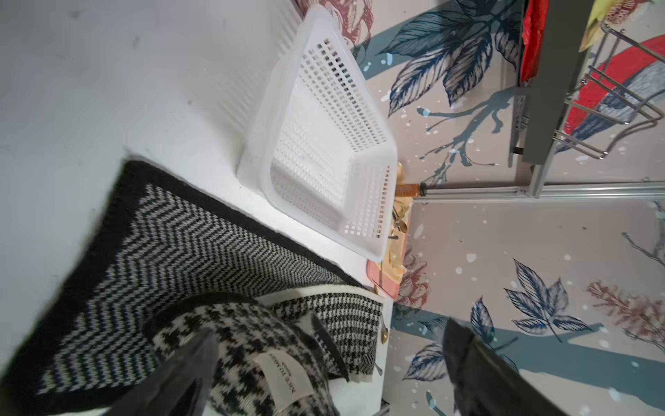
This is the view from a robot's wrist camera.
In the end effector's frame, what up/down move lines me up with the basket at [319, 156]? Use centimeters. 4.4 down
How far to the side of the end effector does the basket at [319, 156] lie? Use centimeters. 2.2 left
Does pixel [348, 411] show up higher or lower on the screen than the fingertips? lower
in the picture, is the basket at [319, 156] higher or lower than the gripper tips higher
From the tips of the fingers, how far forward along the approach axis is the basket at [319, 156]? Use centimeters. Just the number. 39.3
